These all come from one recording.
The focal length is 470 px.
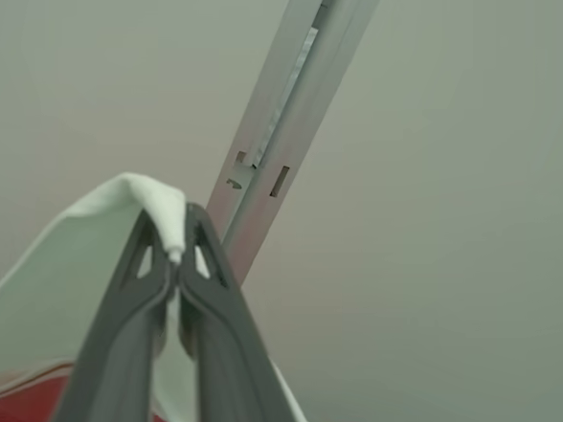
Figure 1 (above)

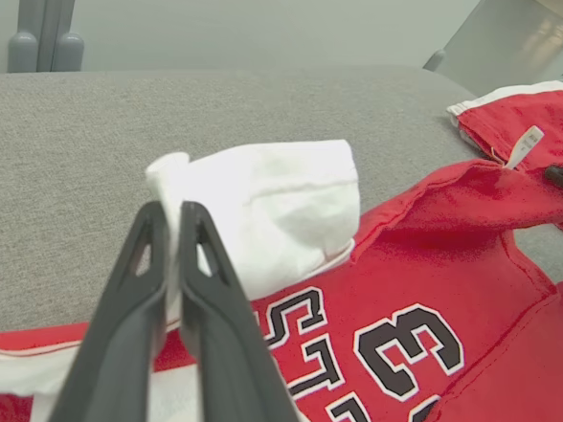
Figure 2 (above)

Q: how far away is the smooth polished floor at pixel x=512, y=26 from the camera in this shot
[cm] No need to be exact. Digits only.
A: 317
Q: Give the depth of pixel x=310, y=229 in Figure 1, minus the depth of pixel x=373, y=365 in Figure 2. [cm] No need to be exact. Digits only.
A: 25
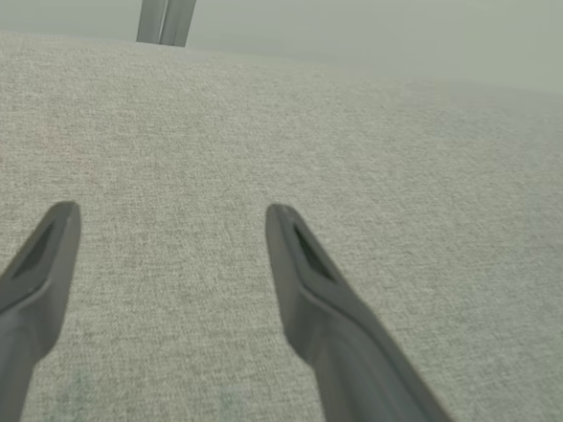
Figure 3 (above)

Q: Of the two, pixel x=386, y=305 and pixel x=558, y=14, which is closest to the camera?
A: pixel x=386, y=305
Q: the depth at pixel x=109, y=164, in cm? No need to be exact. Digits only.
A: 20
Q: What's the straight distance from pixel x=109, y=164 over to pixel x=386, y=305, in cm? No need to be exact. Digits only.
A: 13
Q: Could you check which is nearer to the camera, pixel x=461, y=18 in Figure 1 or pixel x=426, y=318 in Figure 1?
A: pixel x=461, y=18 in Figure 1
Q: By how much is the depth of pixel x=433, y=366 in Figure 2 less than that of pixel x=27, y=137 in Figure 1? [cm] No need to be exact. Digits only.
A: 7
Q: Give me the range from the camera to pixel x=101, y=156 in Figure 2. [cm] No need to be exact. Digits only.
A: 29
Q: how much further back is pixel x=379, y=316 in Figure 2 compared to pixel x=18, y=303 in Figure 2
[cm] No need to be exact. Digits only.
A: 11
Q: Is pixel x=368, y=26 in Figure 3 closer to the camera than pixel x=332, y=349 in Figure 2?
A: no
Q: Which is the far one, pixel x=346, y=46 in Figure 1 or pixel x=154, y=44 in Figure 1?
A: pixel x=346, y=46 in Figure 1
